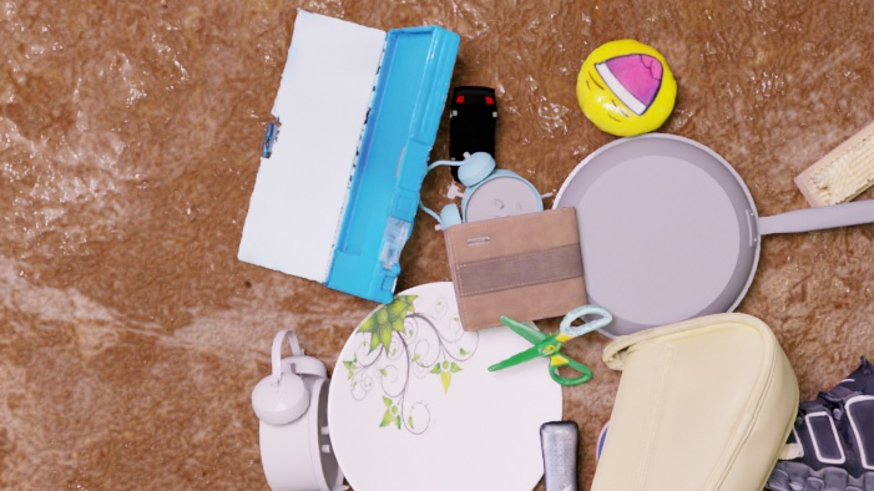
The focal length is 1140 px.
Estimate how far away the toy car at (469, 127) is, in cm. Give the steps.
Edges: (461, 85), (461, 160)
Physical size: about 6.9 cm
Size in the image = 160 - 85 = 75 px
Distance from the camera = focal length * physical size / size in the image = 1140 * 6.9 / 75 = 104.9 cm
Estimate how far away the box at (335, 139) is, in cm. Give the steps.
Edges: (426, 25), (355, 296)
Physical size: about 25.5 cm
Size in the image = sqrt((426 - 355)^2 + (296 - 25)^2) = 280 px
Distance from the camera = focal length * physical size / size in the image = 1140 * 25.5 / 280 = 103.8 cm
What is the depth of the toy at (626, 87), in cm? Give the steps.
Edges: (575, 87), (677, 87)
Physical size: about 9.5 cm
Size in the image = 677 - 575 = 102 px
Distance from the camera = focal length * physical size / size in the image = 1140 * 9.5 / 102 = 106.2 cm
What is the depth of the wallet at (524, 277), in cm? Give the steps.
Edges: (452, 280), (582, 260)
Physical size: about 11.9 cm
Size in the image = sqrt((582 - 452)^2 + (280 - 260)^2) = 132 px
Distance from the camera = focal length * physical size / size in the image = 1140 * 11.9 / 132 = 102.8 cm
